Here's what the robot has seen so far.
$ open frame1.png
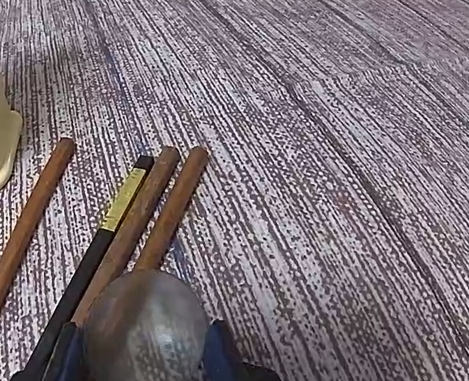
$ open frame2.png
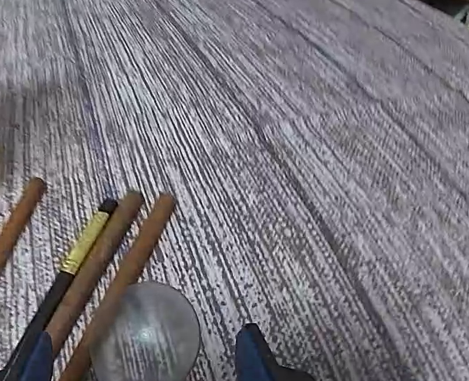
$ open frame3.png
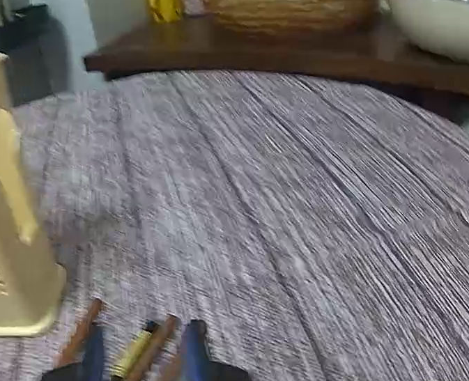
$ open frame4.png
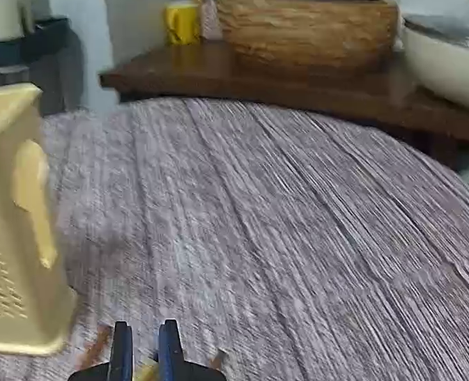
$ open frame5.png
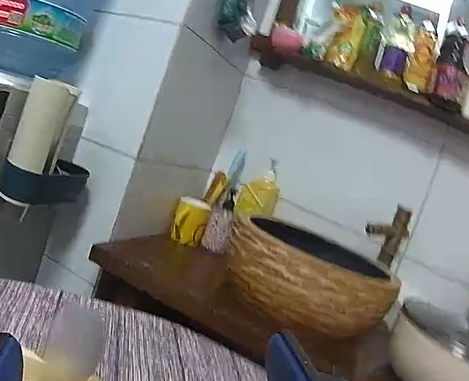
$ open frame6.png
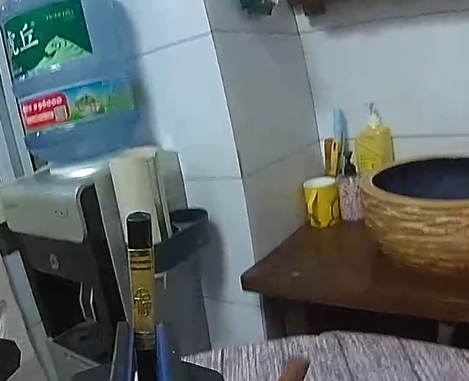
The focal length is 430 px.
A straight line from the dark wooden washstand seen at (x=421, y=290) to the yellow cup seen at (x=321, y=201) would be 403 mm long.
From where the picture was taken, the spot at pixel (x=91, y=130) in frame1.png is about 197 mm away.
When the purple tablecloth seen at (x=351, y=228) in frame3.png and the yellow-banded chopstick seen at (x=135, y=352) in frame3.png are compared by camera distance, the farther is the purple tablecloth.
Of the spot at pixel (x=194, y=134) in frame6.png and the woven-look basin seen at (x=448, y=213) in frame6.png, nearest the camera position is the woven-look basin seen at (x=448, y=213) in frame6.png.
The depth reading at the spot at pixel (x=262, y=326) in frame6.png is 948 mm.
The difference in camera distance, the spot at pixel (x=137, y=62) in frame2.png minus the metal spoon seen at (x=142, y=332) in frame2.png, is 144 mm.
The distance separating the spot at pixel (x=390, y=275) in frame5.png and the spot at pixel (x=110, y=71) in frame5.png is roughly 748 mm.
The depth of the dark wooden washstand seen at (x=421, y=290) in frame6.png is 662 mm.
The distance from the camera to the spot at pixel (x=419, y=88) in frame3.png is 661 mm.
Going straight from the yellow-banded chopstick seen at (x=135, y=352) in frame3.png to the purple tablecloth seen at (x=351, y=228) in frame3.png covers 174 mm.
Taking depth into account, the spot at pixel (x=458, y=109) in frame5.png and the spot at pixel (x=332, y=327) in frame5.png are 606 mm apart.
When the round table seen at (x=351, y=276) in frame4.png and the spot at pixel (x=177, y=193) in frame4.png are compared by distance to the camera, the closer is the round table seen at (x=351, y=276) in frame4.png.
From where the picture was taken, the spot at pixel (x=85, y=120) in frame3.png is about 492 mm away.
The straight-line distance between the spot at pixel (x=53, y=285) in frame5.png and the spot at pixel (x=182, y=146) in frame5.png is 454 mm.
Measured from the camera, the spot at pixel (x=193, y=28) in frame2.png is 318 mm away.
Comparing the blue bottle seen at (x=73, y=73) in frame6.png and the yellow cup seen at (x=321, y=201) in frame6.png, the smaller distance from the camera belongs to the blue bottle.
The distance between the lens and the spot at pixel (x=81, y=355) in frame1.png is 107 mm.
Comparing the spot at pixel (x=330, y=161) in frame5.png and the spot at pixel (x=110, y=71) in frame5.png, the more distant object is the spot at pixel (x=330, y=161) in frame5.png.
